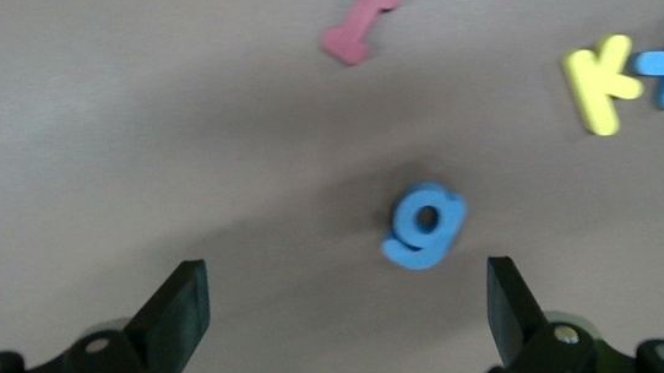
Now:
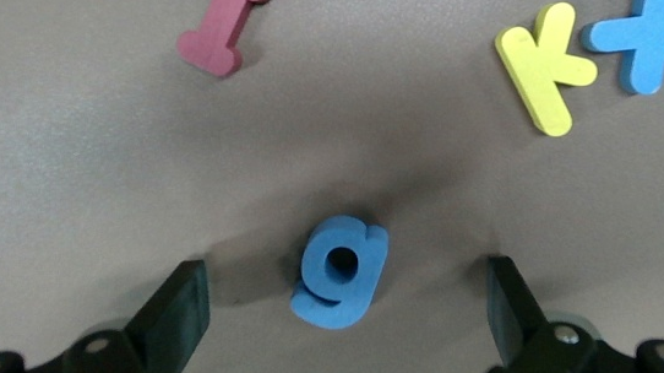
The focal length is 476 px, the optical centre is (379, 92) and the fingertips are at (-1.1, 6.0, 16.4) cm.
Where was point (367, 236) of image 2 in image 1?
[449, 199]
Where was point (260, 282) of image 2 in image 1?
[359, 229]
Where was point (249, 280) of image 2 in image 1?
[350, 226]
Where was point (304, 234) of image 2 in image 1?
[398, 194]
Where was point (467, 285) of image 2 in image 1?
[522, 244]
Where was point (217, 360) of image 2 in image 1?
[316, 287]
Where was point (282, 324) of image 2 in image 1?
[373, 263]
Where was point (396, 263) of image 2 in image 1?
[467, 223]
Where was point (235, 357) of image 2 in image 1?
[331, 286]
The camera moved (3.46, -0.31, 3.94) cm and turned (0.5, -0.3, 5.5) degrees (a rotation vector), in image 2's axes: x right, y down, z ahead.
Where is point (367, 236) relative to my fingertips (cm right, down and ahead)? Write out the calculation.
In image 1: (449, 199)
Lens distortion: small
Corrected for the turn = (449, 199) rotated by (-0.5, 0.3, -5.5) degrees = (462, 196)
Shift in x = 462 − 367 = 95 px
Pixels from centre = 462 − 379 = 83 px
Depth = (focal length × move right − pixels from centre × move ahead) / shift = (476 × 3.46 − 83 × 3.94) / 95 = (1646.96 − 327.02) / 95 = 1319.94 / 95 = 13.9 cm
Right of the camera = (x − centre x) × depth / focal length = (367 − 379) × 13.9 / 476 = -0.4 cm
Down from the camera = (y − centre y) × depth / focal length = (236 − 92) × 13.9 / 476 = 4.2 cm
Offset = (right, down, depth) − fingertips = (-0.4, 4.2, 13.9) − (-1.1, 6.0, 16.4) = (0.7, -1.8, -2.5) cm
Between the fingers? no
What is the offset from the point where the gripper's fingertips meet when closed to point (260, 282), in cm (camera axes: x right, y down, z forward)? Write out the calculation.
In image 1: (359, 229)
Lens distortion: small
Corrected for the turn = (359, 229) rotated by (-0.5, 0.3, -5.5) degrees = (375, 235)
Shift in x = 375 − 260 = 115 px
Pixels from centre = 375 − 379 = -4 px
Depth = (focal length × move right − pixels from centre × move ahead) / shift = (476 × 3.46 − (-4) × 3.94) / 115 = (1646.96 − (-15.76)) / 115 = 1662.72 / 115 = 14.5 cm
Right of the camera = (x − centre x) × depth / focal length = (260 − 379) × 14.5 / 476 = -3.6 cm
Down from the camera = (y − centre y) × depth / focal length = (282 − 92) × 14.5 / 476 = 5.8 cm
Offset = (right, down, depth) − fingertips = (-3.6, 5.8, 14.5) − (-1.1, 6.0, 16.4) = (-2.5, -0.2, -1.9) cm
Between the fingers? maybe
